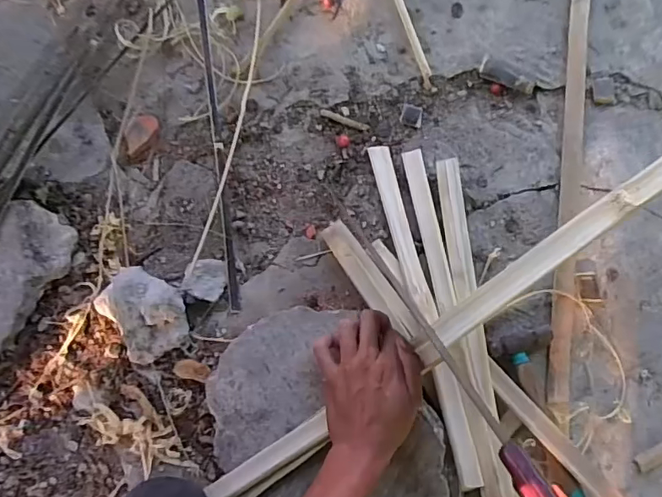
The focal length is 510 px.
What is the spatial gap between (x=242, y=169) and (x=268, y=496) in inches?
15.76

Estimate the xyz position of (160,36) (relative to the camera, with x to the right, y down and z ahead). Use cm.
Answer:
(-21.7, -26.8, 71.2)

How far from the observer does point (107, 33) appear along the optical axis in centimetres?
69.9

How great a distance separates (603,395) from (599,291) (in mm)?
129

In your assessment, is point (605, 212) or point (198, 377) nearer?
point (605, 212)

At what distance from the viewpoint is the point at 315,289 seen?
0.639 metres

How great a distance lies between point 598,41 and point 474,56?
0.165m

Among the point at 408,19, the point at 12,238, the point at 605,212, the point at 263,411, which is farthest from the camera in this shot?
the point at 408,19

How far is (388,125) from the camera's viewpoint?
2.254 feet

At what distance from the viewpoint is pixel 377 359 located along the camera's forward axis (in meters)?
0.502

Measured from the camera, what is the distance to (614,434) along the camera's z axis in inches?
22.77

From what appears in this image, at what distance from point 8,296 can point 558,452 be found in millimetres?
657

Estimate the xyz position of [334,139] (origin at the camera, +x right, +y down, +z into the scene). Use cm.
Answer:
(0.8, -13.8, 68.6)

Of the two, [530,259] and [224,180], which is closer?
[530,259]

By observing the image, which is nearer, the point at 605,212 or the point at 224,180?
the point at 605,212

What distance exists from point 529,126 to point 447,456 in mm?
435

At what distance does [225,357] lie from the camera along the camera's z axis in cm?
59.0

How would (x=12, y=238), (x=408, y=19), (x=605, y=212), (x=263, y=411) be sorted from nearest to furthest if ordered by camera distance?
(x=605, y=212)
(x=263, y=411)
(x=12, y=238)
(x=408, y=19)

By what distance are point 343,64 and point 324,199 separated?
0.187 m

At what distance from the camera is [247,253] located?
2.159 ft

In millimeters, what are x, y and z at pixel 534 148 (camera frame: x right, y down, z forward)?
(265, -127, 662)

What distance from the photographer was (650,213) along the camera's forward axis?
634 millimetres

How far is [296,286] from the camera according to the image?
2.101ft
